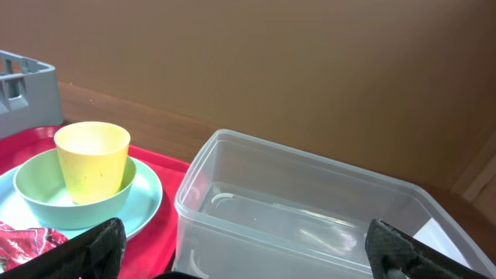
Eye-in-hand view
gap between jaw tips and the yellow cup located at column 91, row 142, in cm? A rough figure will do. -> 26 cm away.
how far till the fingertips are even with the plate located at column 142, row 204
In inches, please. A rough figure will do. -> 7 in in the pointing direction.
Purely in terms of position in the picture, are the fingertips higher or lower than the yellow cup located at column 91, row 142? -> The fingertips are lower in the picture.
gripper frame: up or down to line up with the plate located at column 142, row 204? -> To aim directly at the plate located at column 142, row 204, the end effector must shift, in its own frame, down.
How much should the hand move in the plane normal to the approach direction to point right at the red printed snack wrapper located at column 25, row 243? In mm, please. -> Move the gripper 189 mm to the left and 99 mm down.
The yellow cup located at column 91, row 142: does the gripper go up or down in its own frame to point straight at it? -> In the tool frame, pointing straight at the yellow cup located at column 91, row 142 requires the gripper to move down.
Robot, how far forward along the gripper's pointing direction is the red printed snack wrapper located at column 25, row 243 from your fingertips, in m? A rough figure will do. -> Around 0.08 m to go.
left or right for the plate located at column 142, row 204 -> Pretty sure it's left.
